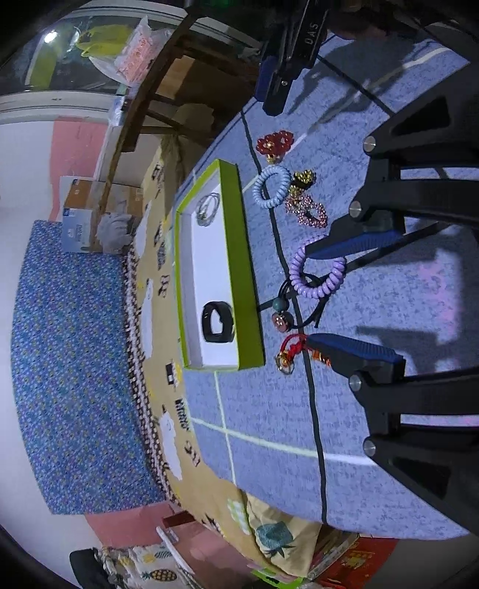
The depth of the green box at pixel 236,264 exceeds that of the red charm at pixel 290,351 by 42mm.
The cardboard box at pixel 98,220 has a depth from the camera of 1031mm.
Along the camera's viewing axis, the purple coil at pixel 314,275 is 187mm out.
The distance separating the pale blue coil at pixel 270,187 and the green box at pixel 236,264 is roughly 97mm.
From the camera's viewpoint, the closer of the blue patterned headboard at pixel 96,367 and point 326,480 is point 326,480.
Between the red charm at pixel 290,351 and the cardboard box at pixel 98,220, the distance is 1340mm.
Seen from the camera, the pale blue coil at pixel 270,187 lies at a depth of 233mm.
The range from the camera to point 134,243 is 1245mm.
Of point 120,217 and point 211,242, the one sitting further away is point 120,217.
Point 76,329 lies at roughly 1041mm from the camera.
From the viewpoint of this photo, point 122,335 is 1220mm away.
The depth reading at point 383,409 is 59mm.
